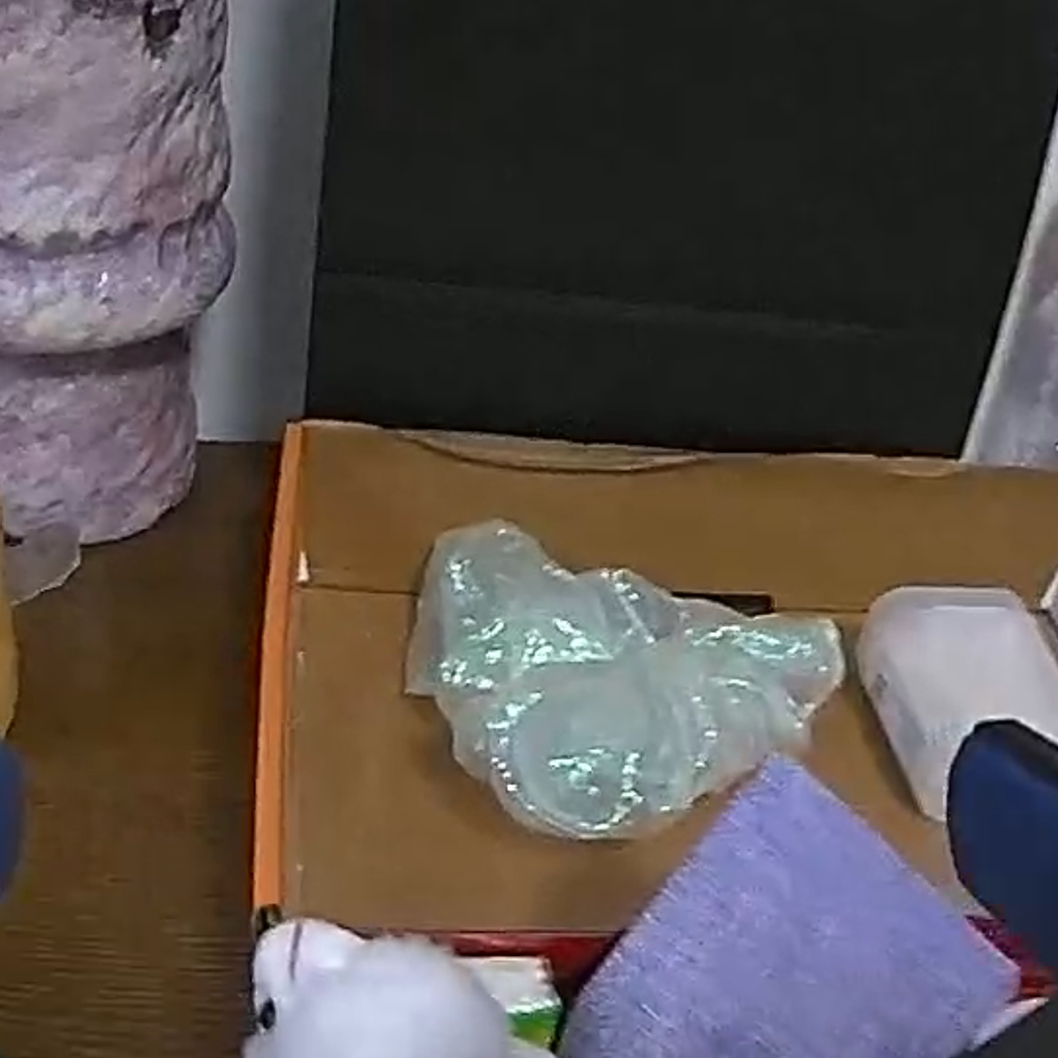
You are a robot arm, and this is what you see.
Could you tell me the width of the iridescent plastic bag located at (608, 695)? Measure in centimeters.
About 12.8 centimeters.
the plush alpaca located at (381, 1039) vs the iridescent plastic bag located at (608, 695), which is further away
Looks like the iridescent plastic bag.
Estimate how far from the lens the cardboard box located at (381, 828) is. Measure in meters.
Estimated at 0.445 meters.
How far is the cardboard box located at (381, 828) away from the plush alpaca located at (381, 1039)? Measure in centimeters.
It comes to 20.2 centimeters.
